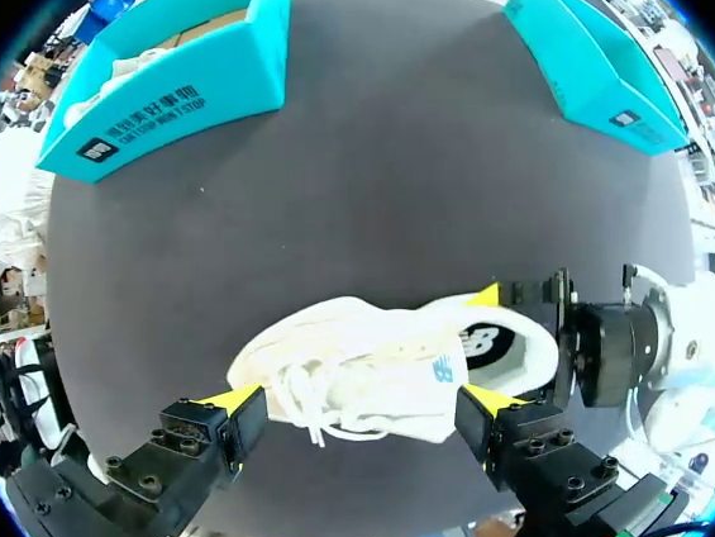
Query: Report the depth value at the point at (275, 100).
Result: It's roughly 25.2 centimeters from the lens.
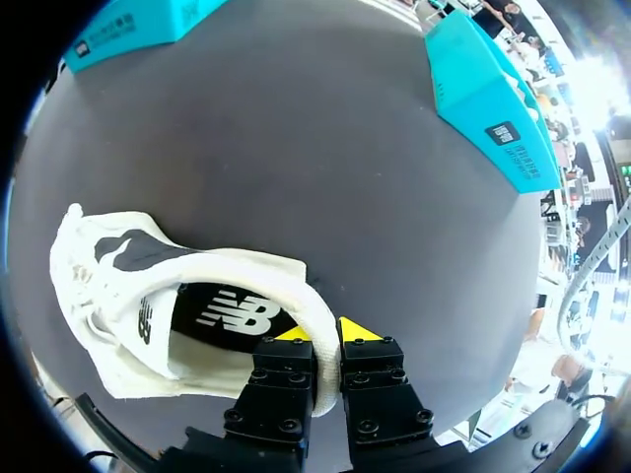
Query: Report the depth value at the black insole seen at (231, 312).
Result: It's roughly 12.1 centimeters from the lens.
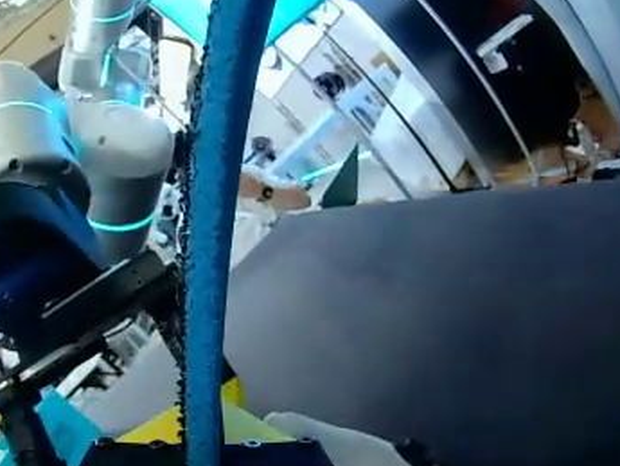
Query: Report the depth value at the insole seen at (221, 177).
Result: It's roughly 5.4 centimeters from the lens.
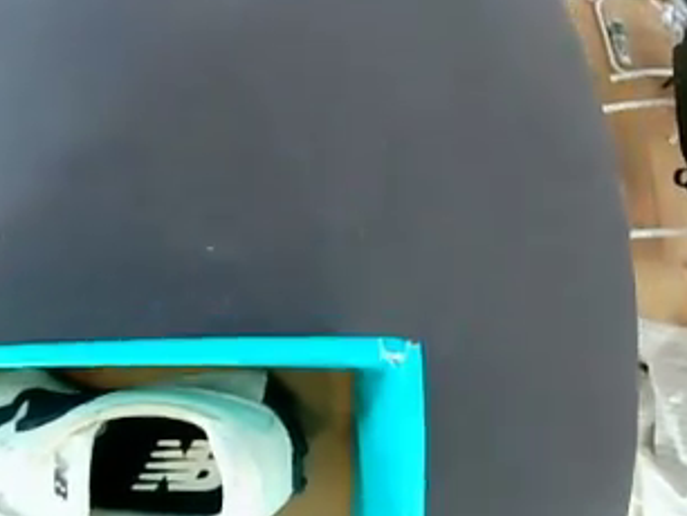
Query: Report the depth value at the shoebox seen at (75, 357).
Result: It's roughly 15.0 centimeters from the lens.
